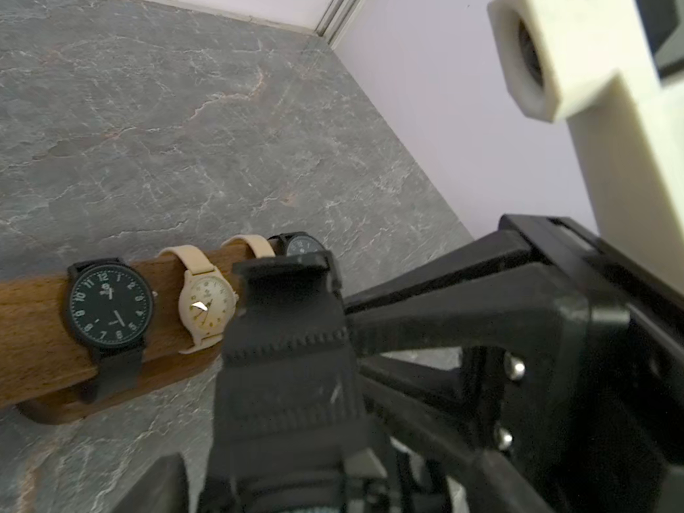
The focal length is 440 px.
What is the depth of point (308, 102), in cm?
62.6
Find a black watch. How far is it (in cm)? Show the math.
Position in the image: (110, 305)
Edges: (98, 259), (127, 389)
Apparent size = sqrt((127 - 98)^2 + (389 - 259)^2) = 133 px
True size ≈ 6.2 cm
Depth = focal length * true size / apparent size = 440 * 6.2 / 133 = 20.5 cm
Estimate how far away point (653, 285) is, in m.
0.11
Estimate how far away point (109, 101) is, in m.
0.41
